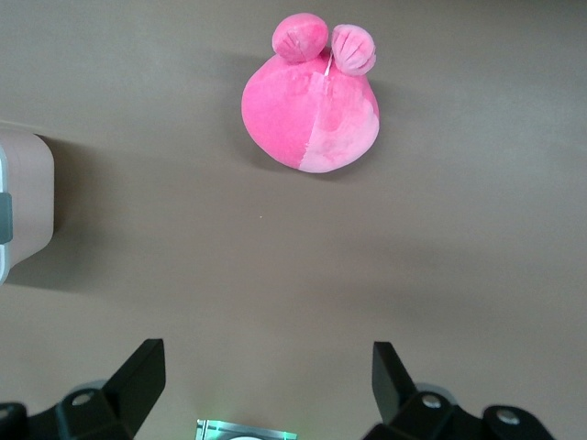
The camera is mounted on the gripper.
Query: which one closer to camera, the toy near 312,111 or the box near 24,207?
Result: The toy.
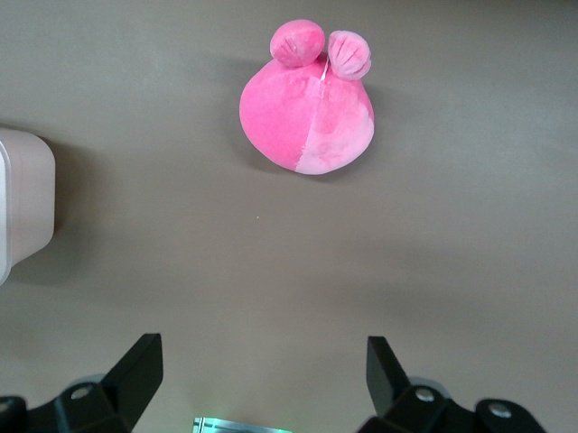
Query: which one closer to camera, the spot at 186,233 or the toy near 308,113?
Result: The toy near 308,113.
